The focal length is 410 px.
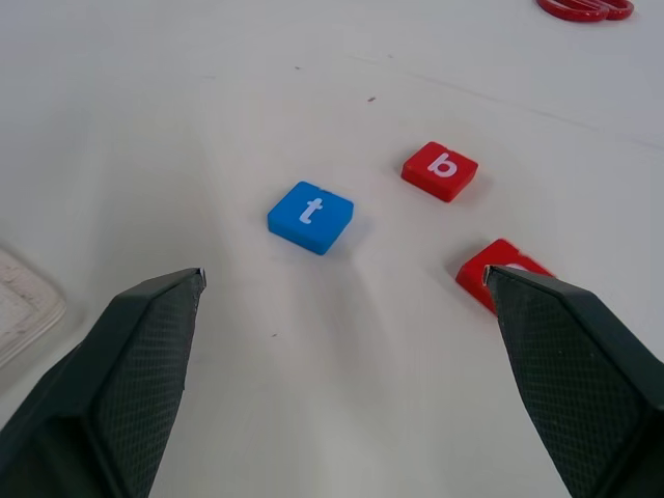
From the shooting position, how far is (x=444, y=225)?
0.677 feet

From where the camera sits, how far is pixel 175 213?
21.4 centimetres

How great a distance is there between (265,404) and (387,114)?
0.199 m

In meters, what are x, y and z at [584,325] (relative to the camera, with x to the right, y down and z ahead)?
(0.043, 0.013, 0.068)

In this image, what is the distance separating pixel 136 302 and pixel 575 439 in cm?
8.0

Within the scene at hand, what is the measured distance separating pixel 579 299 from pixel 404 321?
0.101m

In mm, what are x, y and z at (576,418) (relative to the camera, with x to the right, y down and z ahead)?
(42, 29, 68)

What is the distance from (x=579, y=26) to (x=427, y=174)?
0.278m

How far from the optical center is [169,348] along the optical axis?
7.9cm

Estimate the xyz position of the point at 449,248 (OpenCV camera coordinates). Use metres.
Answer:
(0.060, 0.000, 0.197)

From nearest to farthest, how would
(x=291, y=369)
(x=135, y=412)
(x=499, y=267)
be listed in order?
(x=135, y=412)
(x=499, y=267)
(x=291, y=369)

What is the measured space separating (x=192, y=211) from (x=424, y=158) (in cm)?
13.0

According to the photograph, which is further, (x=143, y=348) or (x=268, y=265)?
(x=268, y=265)

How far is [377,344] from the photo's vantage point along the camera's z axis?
0.165 meters

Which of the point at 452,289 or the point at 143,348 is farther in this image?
the point at 452,289

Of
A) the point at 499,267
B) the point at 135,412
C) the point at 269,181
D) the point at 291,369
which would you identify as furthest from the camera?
the point at 269,181

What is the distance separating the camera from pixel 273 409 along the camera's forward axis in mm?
146

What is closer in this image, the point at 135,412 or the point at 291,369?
the point at 135,412

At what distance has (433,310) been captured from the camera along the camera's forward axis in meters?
0.175

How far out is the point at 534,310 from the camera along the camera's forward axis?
0.267 ft

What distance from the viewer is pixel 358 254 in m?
0.194

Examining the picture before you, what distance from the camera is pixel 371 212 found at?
21.1 cm
